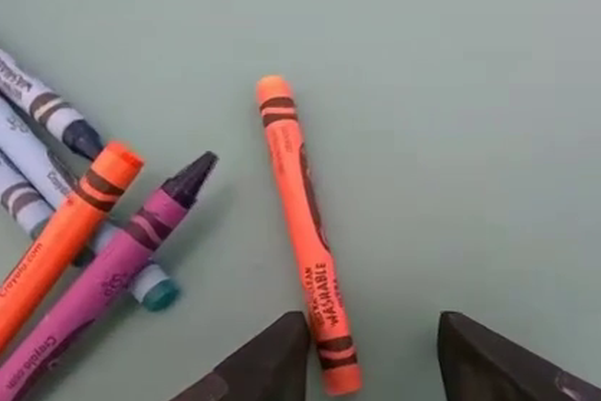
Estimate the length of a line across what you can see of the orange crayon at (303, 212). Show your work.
Physical span ~ 8.0 cm
Edge pixels: (271, 76), (346, 394)
Span in pixels = sqrt((346 - 271)**2 + (394 - 76)**2) = 327 px
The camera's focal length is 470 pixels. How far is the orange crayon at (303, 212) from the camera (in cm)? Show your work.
Depth = focal length * physical span / span in pixels = 470 * 8.0 / 327 = 11.5 cm
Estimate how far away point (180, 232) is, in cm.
11.8
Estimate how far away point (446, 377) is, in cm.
10.0
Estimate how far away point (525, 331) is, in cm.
11.6
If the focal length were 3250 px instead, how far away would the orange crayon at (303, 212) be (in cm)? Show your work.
Depth = focal length * physical span / span in pixels = 3250 * 8.0 / 327 = 79.5 cm
